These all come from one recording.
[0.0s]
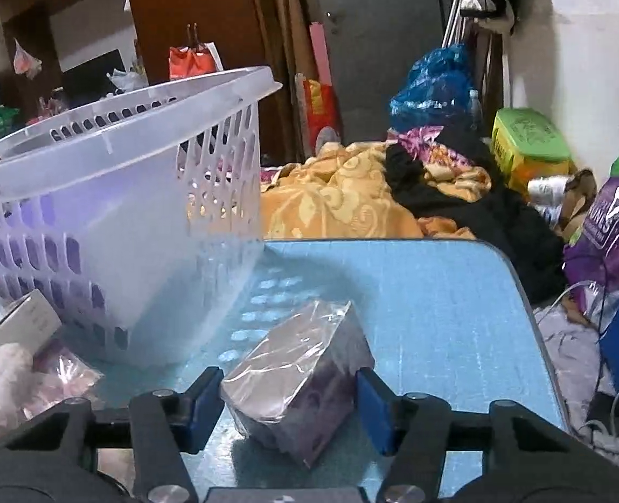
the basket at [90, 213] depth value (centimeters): 15.0
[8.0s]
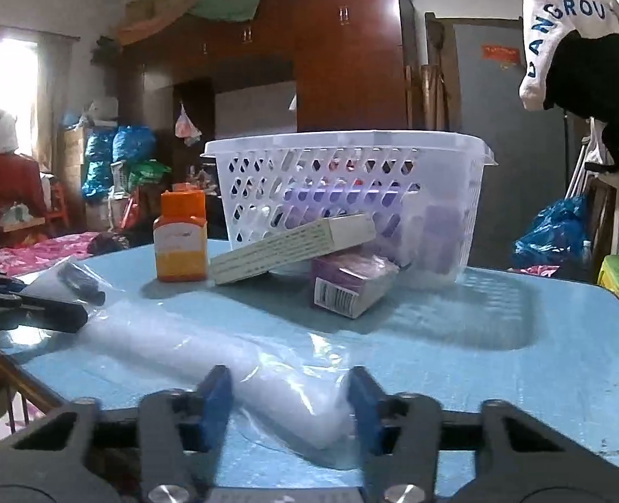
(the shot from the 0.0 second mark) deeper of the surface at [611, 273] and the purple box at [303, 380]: surface at [611, 273]
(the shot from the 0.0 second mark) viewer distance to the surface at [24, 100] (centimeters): 243.0
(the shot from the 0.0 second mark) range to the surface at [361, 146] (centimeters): 118.2
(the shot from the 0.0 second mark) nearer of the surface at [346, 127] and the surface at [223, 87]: surface at [223, 87]
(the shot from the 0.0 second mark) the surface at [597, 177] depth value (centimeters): 75.4
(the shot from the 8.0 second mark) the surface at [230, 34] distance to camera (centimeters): 288.9
